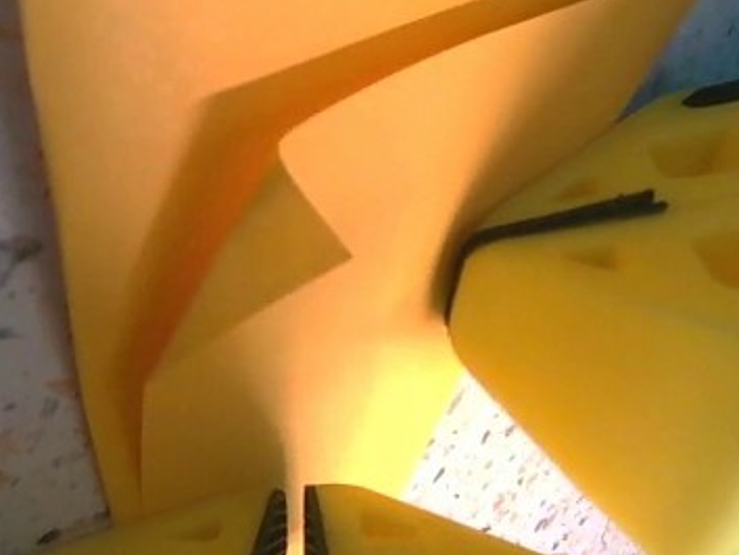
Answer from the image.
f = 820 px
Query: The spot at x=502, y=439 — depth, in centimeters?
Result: Roughly 12.9 cm from the viewpoint.
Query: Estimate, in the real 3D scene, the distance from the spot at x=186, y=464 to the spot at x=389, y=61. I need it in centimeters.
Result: 4.4 cm or so.
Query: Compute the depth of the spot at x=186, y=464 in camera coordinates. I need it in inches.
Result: 3.1 in.
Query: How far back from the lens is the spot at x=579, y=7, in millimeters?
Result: 90 mm, roughly.
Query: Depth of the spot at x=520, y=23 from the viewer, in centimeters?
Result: Its depth is about 8.4 cm.
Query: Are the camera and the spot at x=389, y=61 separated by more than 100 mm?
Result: no
